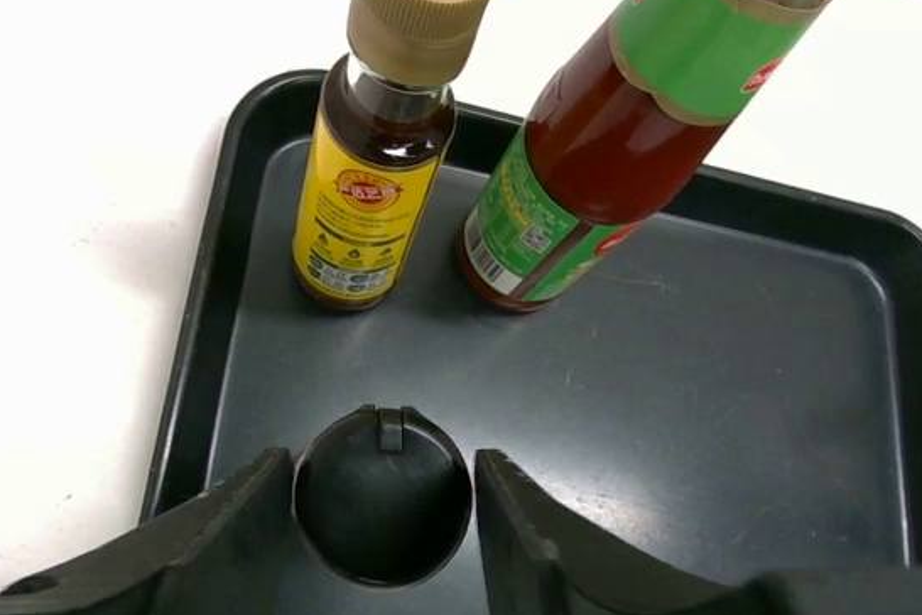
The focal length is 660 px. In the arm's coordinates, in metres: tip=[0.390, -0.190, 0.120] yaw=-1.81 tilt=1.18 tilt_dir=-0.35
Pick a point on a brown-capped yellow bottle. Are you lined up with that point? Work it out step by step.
Brown-capped yellow bottle: pixel (385, 119)
Going straight down, the gripper lands at: (380, 464)
Offset right in the image ≈ 0.000 m
Offset up in the image ≈ 0.086 m
Image right, in the arm's axes = (cos(yaw), sin(yaw)) = (cos(-1.81), sin(-1.81)) = (-0.237, -0.972)
Image up, in the arm's axes = (-sin(yaw), cos(yaw)) = (0.972, -0.237)
Move = offset right × image right + offset up × image up = 0.000 × (-0.237, -0.972) + 0.086 × (0.972, -0.237) = (0.084, -0.020) m
Goal = tip + move = (0.390, -0.190) + (0.084, -0.020) = (0.474, -0.210) m
Length of the move = √(0.084² + (-0.020)²) = 0.086 m
Lined up (within 0.02 m)? 0.086 ≥ 0.02, so no
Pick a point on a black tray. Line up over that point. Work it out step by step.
Black tray: pixel (735, 399)
Going straight down, the gripper lands at: (380, 464)
Offset right in the image ≈ 0.186 m
Offset up in the image ≈ 0.053 m
Image right, in the arm's axes = (cos(yaw), sin(yaw)) = (cos(-1.81), sin(-1.81)) = (-0.237, -0.972)
Image up, in the arm's axes = (-sin(yaw), cos(yaw)) = (0.972, -0.237)
Move = offset right × image right + offset up × image up = 0.186 × (-0.237, -0.972) + 0.053 × (0.972, -0.237) = (0.007, -0.193) m
Goal = tip + move = (0.390, -0.190) + (0.007, -0.193) = (0.397, -0.383) m
Length of the move = √(0.007² + (-0.193)²) = 0.193 m
Lined up already (within 0.02 m)? 0.193 ≥ 0.02, so no
